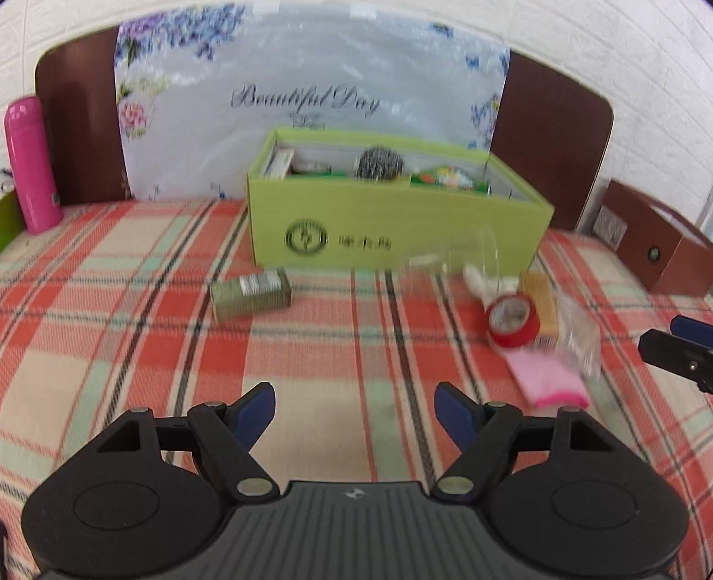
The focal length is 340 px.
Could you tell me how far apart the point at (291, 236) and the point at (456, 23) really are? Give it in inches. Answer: Approx. 13.2 inches.
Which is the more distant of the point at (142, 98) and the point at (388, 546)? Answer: The point at (142, 98).
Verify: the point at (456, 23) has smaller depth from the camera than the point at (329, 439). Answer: No.
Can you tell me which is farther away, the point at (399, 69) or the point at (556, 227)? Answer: The point at (556, 227).
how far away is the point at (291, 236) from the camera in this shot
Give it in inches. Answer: Approx. 11.0 inches.
